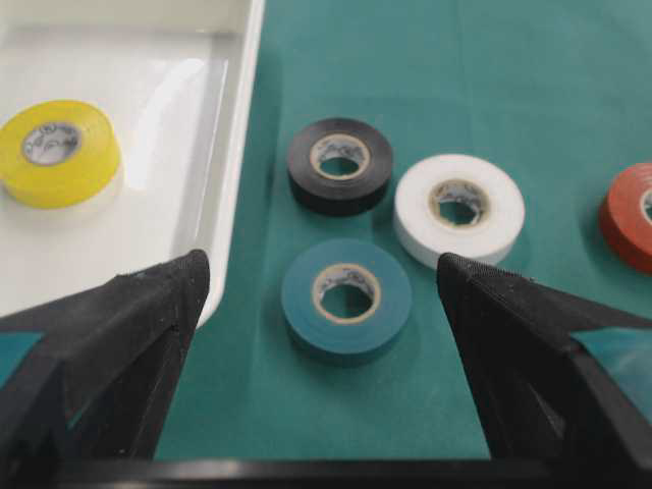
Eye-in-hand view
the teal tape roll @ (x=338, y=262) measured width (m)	0.070
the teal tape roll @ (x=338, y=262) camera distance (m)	0.363
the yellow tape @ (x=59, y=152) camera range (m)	0.410
